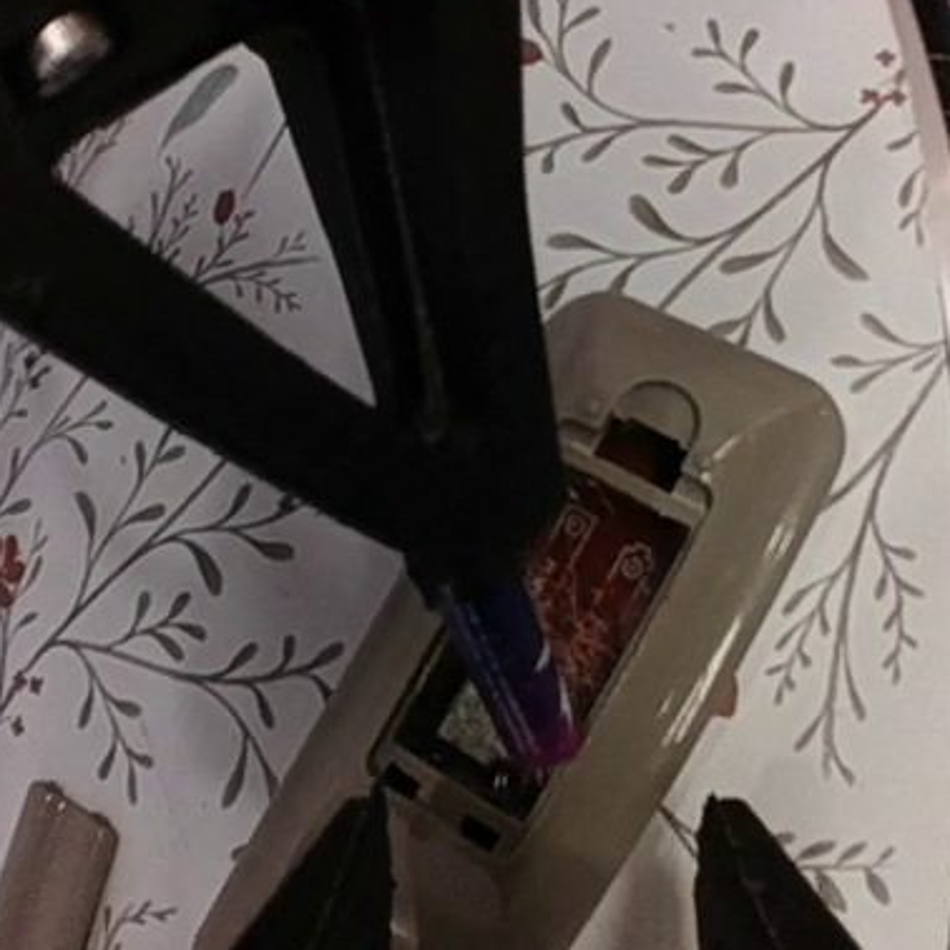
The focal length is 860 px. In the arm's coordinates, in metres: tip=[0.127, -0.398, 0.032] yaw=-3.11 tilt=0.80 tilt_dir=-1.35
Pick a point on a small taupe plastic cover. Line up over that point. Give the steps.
Small taupe plastic cover: pixel (61, 848)
Where the gripper would land: (559, 825)
Gap right in the picture ≈ -0.100 m
Gap up in the picture ≈ -0.019 m
Picture right, in the arm's axes = (cos(yaw), sin(yaw)) = (cos(-3.11), sin(-3.11)) = (-1.000, -0.032)
Picture up, in the arm's axes = (-sin(yaw), cos(yaw)) = (0.032, -1.000)
Move = gap right · picture right + gap up · picture up = -0.100 · (-1.000, -0.032) + (-0.019) · (0.032, -1.000) = (0.099, 0.022) m
New position = tip + move = (0.127, -0.398) + (0.099, 0.022) = (0.226, -0.376) m
Length of the move = √(0.099² + 0.022²) = 0.101 m
Lined up before the move (within 0.02 m)? 0.101 ≥ 0.02, so no
